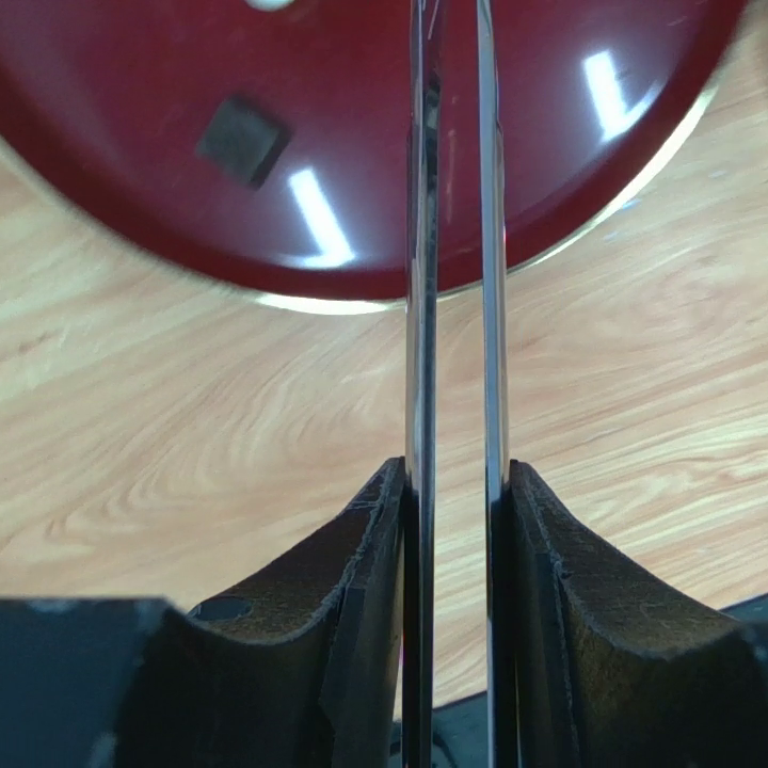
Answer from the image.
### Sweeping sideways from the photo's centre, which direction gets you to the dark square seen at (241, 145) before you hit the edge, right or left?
Left

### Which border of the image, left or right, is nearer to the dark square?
Left

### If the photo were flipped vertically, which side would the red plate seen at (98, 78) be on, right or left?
Left

